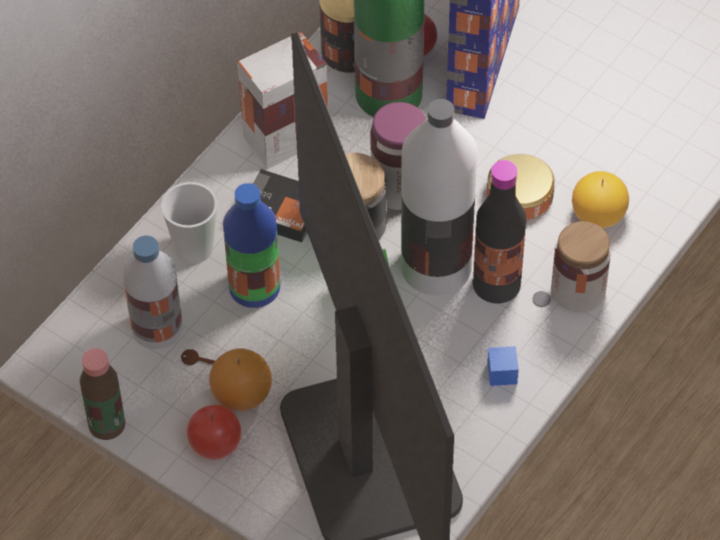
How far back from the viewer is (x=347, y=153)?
2.947 metres

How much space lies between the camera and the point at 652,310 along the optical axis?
3.762 meters

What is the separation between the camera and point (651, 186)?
3043 millimetres

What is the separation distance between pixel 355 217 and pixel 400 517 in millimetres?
447

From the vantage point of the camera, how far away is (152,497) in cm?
357.9

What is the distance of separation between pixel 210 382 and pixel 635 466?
98.3 cm

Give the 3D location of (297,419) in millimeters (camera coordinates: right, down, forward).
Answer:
(-74, 177, 2839)

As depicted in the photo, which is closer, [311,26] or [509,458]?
[509,458]

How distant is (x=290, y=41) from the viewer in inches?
117.52

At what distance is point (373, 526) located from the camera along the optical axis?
275.6 centimetres

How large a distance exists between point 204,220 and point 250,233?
3.99 inches

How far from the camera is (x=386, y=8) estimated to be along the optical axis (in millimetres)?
2928

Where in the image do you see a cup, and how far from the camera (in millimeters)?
(191, 220), 2987 millimeters

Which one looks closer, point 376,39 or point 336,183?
point 336,183

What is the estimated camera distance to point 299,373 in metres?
2.887

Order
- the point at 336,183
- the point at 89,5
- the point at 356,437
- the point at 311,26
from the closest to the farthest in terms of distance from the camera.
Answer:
the point at 336,183 → the point at 356,437 → the point at 89,5 → the point at 311,26

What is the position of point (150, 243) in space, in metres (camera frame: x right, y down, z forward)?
(-0.243, -0.031, 2.788)

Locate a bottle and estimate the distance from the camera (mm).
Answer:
(102, 396), 2757 mm

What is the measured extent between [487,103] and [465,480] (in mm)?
547
